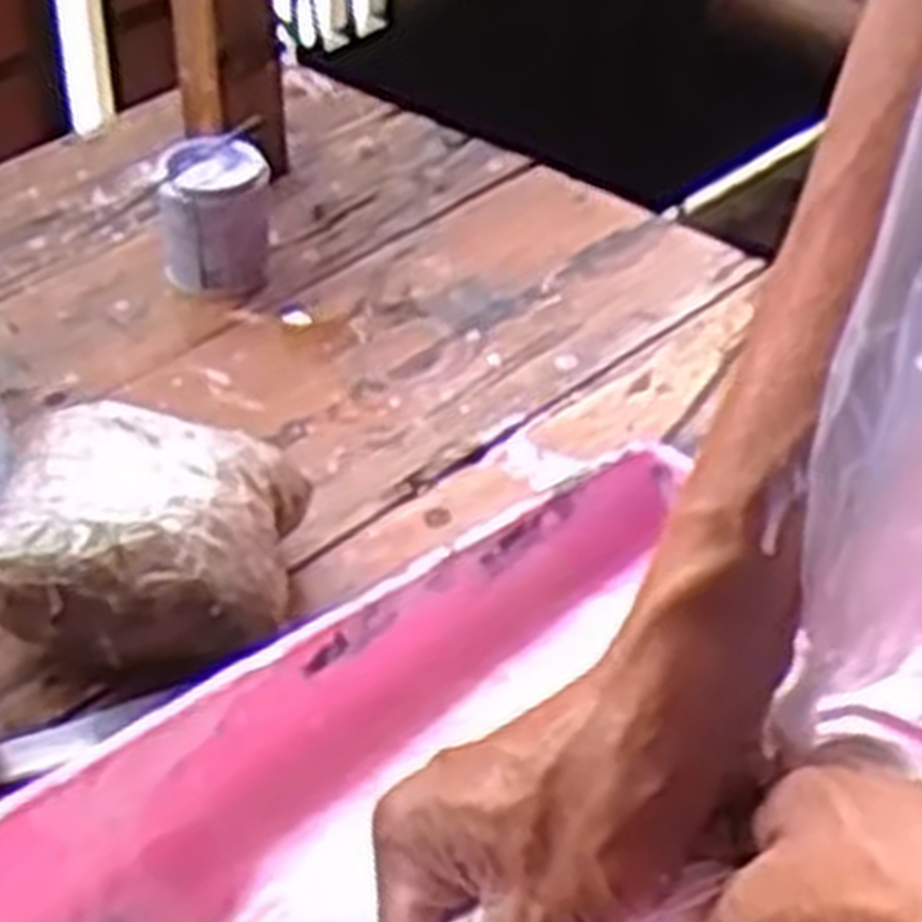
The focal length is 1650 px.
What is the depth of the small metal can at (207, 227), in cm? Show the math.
Edges: (214, 136), (214, 300)
True size ≈ 8.5 cm
Apparent size = 300 − 136 = 164 px
Distance from the camera = focal length × true size / apparent size = 1650 × 8.5 / 164 = 85.5 cm
